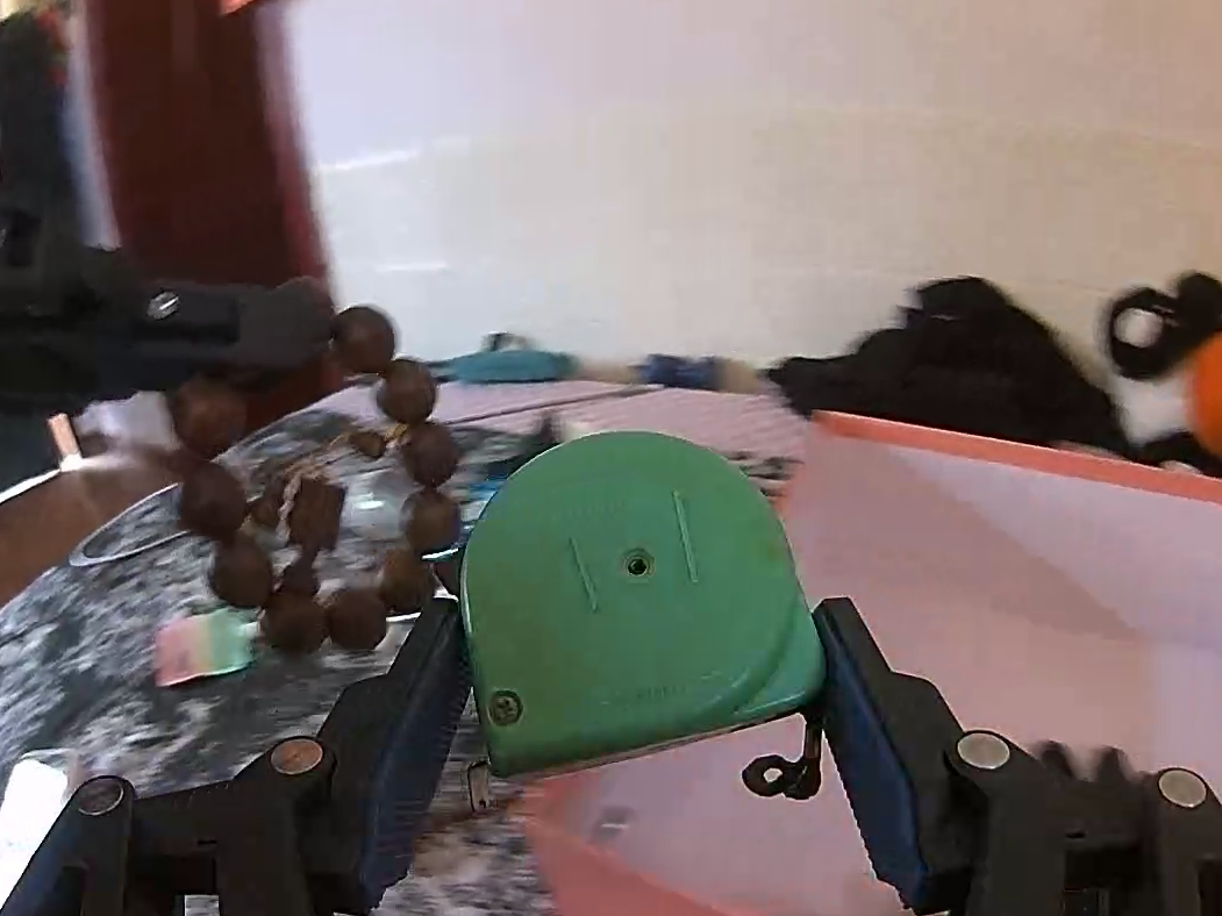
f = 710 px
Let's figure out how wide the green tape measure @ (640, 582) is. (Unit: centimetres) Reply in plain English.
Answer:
The width of the green tape measure @ (640, 582) is 5.1 cm.
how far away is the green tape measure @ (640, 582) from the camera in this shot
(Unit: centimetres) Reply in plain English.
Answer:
The depth of the green tape measure @ (640, 582) is 10.6 cm.
